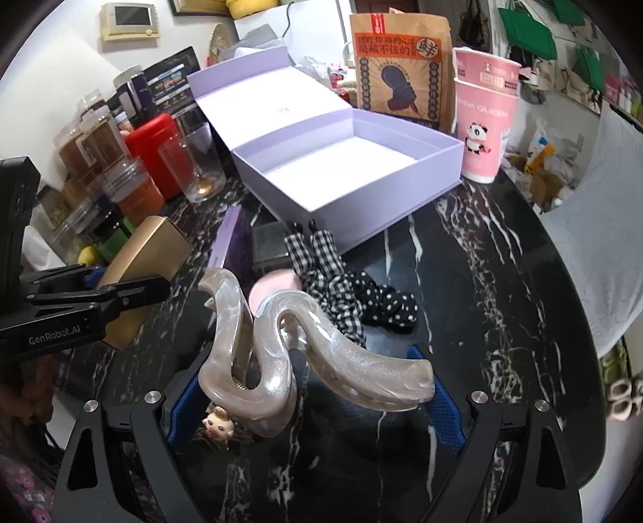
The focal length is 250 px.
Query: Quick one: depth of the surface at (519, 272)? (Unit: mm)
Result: Approximately 174 millimetres
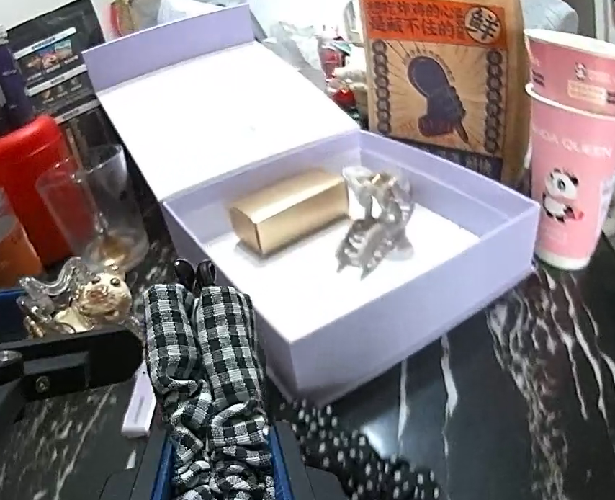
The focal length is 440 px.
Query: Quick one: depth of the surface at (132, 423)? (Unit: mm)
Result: Approximately 187 millimetres
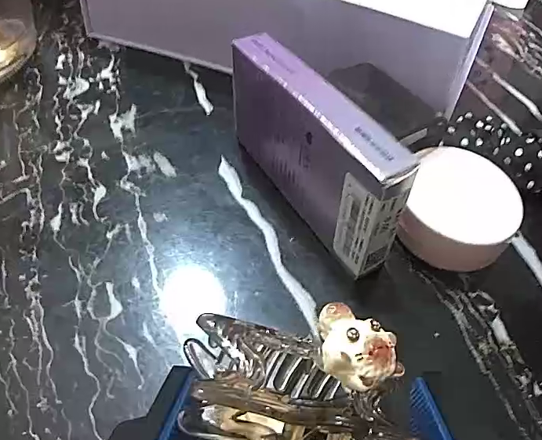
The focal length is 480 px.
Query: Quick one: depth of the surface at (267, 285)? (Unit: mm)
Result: Approximately 164 millimetres
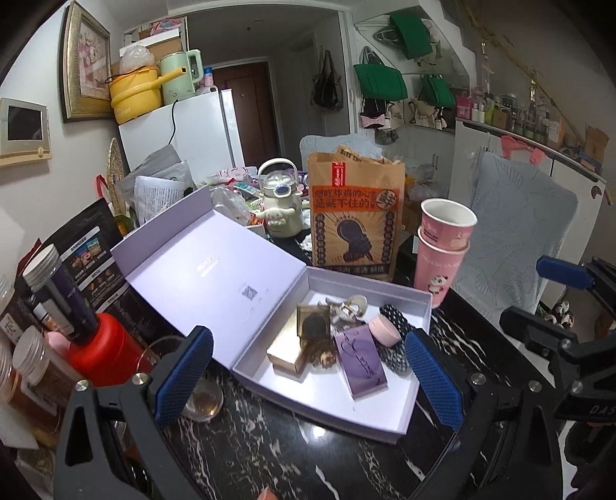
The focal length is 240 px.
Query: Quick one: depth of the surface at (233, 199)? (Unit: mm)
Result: Approximately 503 millimetres
